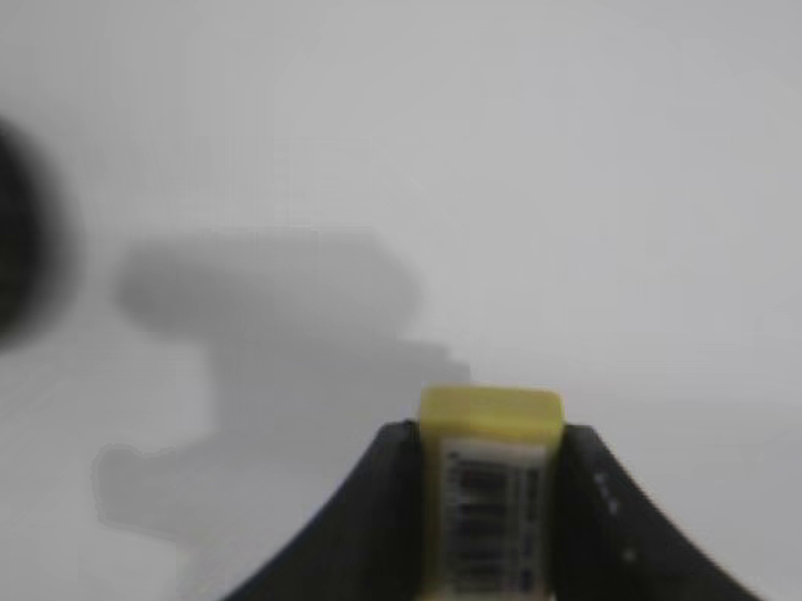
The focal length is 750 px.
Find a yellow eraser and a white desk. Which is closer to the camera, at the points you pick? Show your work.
Yellow eraser: at (489, 529), depth ≈ 10.9 cm
White desk: at (671, 172), depth ≈ 19.8 cm
Depths: 10.9 < 19.8
Answer: yellow eraser
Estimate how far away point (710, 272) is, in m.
0.199
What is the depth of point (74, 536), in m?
0.245
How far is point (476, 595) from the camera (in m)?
0.112
